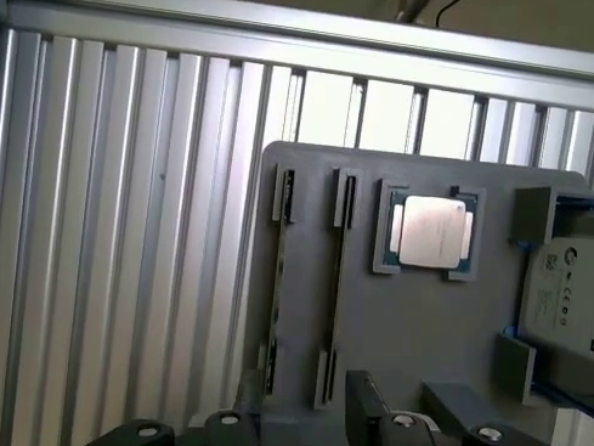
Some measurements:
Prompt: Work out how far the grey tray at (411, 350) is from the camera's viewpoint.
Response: around 30.9 cm

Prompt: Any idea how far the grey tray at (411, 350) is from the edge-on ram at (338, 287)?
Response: around 6.6 cm

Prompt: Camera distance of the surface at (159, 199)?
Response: around 30.6 cm

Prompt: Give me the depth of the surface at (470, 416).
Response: around 25.9 cm

